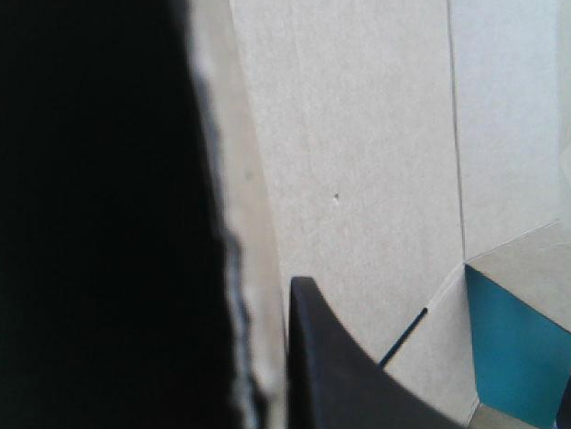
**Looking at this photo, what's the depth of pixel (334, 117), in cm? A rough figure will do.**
About 21 cm.

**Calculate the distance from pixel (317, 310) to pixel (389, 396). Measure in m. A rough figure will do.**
approx 0.03 m

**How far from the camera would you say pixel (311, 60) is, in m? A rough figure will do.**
It's roughly 0.19 m from the lens.

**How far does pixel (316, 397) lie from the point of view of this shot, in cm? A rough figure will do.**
7 cm from the camera.

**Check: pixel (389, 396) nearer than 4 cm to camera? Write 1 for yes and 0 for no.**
0

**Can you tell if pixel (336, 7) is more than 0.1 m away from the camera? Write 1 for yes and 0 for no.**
1

